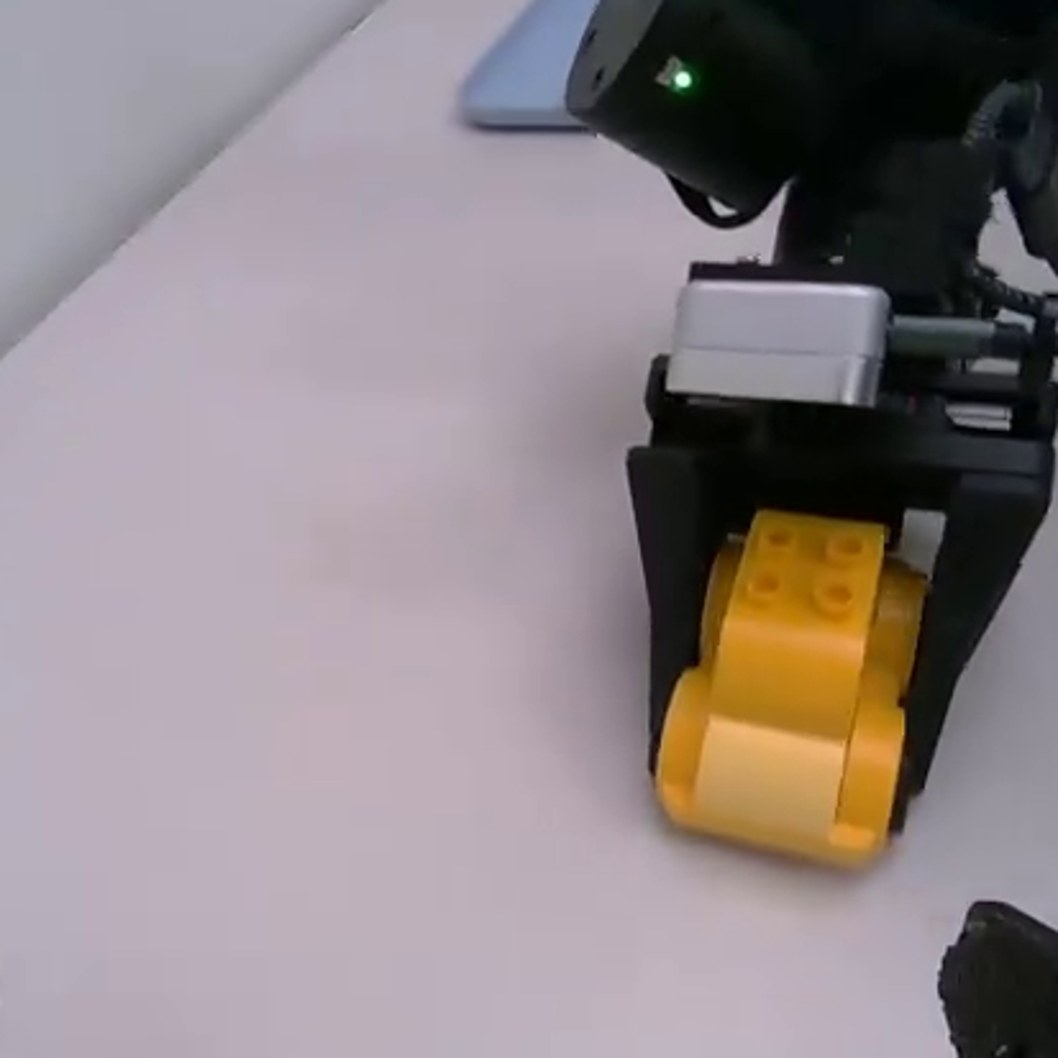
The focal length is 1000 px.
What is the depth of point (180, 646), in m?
0.336
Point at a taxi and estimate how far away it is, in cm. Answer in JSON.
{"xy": [792, 662], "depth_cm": 23.4}
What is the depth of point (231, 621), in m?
0.342
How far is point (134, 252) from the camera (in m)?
0.542
